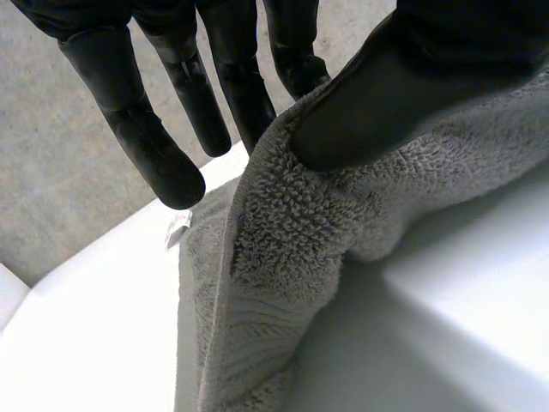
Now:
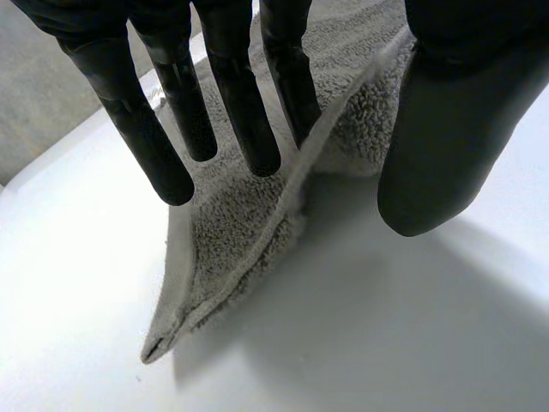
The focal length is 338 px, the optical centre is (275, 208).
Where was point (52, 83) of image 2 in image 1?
[92, 194]
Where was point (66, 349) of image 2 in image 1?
out of view
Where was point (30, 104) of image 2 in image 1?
[69, 212]
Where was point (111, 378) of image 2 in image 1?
out of view
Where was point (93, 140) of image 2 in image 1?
[117, 254]
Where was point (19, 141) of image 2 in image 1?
[52, 244]
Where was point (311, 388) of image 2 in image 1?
out of view
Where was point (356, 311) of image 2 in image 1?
out of view
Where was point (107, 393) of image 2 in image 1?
out of view
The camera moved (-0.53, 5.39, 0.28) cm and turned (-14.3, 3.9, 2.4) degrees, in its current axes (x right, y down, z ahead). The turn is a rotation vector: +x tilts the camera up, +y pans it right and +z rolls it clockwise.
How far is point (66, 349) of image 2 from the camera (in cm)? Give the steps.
In image 1: out of view, so can't triangulate
Depth ~ 23.7 cm
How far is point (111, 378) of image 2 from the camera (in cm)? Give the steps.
In image 1: out of view, so can't triangulate
Depth ~ 21.0 cm
